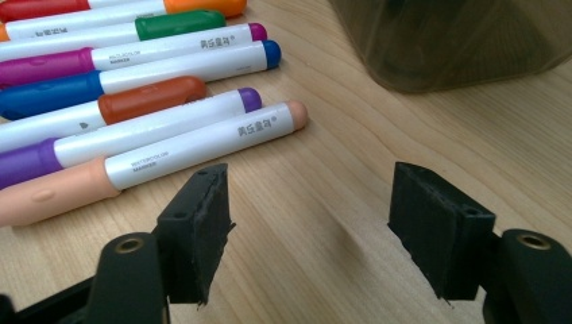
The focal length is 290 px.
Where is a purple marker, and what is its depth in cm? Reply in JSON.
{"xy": [41, 158], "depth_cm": 11.8}
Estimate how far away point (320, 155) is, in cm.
14.1
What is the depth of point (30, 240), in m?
0.117
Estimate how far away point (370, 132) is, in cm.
14.8
